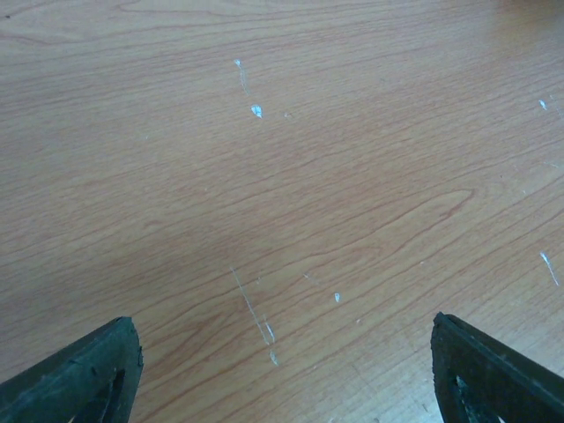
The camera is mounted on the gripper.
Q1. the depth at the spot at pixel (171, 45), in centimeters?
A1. 19.5

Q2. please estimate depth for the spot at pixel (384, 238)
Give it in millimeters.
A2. 179

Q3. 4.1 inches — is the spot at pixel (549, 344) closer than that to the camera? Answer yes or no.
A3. No

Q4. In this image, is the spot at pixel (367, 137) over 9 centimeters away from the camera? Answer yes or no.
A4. Yes

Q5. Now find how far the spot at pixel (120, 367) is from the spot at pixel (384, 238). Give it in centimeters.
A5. 13.6

